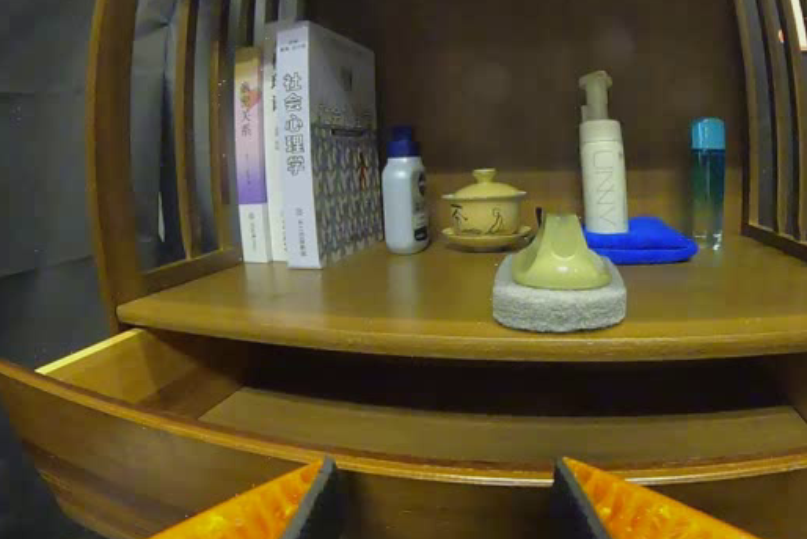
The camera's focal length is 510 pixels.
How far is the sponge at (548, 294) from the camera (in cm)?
27.8
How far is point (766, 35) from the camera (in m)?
0.406
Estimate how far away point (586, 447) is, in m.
0.319
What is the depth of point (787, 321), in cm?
24.6
